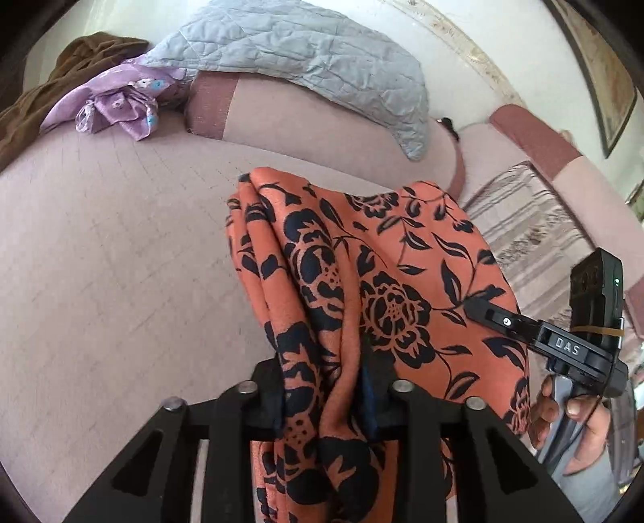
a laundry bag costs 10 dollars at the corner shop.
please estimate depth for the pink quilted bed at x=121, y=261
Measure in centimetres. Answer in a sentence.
That's 21.2 centimeters.
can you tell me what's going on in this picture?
black grippers are holding up a patterned cloth over a pale pink padded surface, with other fabrics lying at the back and a hand holding a similar device on the right.
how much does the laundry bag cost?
the laundry bag costs 10 dollars.
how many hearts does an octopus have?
an octopus has three hearts.
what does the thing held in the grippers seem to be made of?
it seems to be made of soft woven fabric.
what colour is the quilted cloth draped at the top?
light grey-blue
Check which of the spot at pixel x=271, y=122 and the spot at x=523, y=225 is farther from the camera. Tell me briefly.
Looks like the spot at x=523, y=225.
